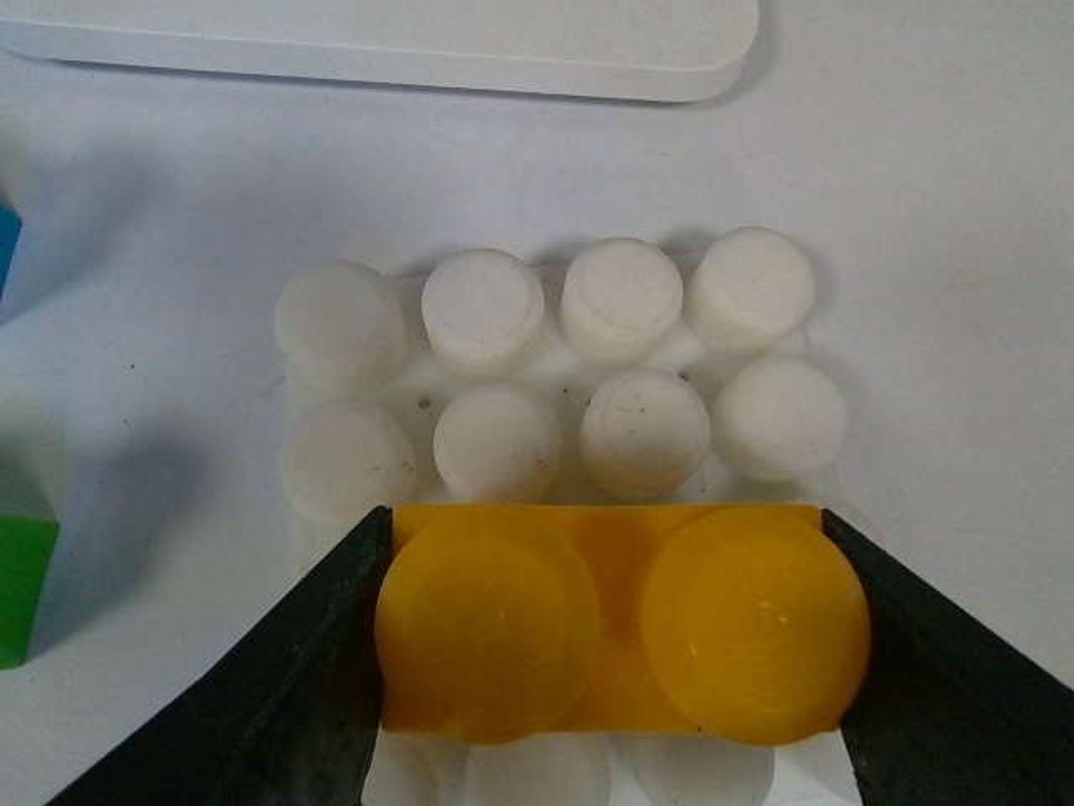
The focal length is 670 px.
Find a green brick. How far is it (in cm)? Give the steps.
Position in the image: (27, 541)
Opposite edges: (29, 519), (29, 640)
Apparent size = 640 − 519 = 121 px
Real size ≈ 2.5 cm
Depth = focal length × real size ÷ apparent size = 670 × 2.5 ÷ 121 = 13.8 cm
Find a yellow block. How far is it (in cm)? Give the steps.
Position in the image: (655, 620)
Opposite edges: (376, 623), (868, 623)
Apparent size = 868 − 376 = 492 px
Real size ≈ 5.6 cm
Depth = focal length × real size ÷ apparent size = 670 × 5.6 ÷ 492 = 7.6 cm
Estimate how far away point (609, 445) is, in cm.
13.9
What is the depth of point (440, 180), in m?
0.18
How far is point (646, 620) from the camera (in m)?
0.08
